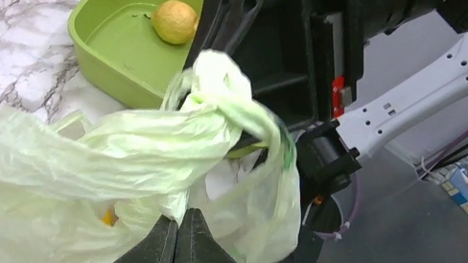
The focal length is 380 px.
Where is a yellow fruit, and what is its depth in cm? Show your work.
Pixel: (175, 18)
Edges: (160, 37), (190, 7)
Size in pixels = √((190 - 160)² + (37 - 7)²) = 42 px
Real size ≈ 7.4 cm
Distance from the camera = focal length · real size / size in pixels = 380 · 7.4 / 42 = 67.0 cm
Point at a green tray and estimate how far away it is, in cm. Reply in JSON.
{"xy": [124, 59], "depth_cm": 62.5}
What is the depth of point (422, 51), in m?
0.684
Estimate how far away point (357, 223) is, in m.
0.639
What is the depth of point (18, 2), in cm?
60.7
